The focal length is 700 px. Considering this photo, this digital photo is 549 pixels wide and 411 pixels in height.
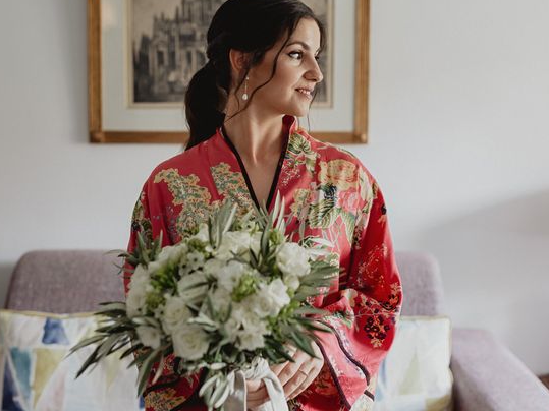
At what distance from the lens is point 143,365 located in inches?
36.2

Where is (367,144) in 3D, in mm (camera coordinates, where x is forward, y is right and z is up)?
(2287, 301, 197)

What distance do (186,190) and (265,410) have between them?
43 cm

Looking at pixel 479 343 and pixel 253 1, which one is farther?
pixel 479 343

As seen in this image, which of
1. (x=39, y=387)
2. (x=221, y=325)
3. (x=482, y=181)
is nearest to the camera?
(x=221, y=325)

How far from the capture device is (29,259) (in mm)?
2188

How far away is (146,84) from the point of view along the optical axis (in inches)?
90.1

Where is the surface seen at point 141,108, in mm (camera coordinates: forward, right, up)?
(2300, -438, 319)

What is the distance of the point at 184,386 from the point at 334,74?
1.35m

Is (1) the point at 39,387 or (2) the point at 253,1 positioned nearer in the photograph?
(2) the point at 253,1

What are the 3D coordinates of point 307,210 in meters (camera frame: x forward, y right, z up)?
(1.26, 0.06, -0.01)

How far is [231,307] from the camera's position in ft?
2.88

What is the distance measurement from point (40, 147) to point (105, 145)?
0.21 metres

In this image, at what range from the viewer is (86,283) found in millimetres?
2149

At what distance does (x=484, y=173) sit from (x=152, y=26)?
3.85 ft

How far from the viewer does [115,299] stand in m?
2.14

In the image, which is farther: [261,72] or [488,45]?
[488,45]

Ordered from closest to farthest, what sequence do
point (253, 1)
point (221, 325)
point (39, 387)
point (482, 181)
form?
point (221, 325)
point (253, 1)
point (39, 387)
point (482, 181)

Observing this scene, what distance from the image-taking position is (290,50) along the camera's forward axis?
4.08ft

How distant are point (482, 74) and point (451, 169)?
32 centimetres

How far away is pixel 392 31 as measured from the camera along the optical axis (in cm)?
225

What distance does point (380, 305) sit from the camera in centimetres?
126

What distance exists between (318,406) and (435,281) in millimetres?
1015
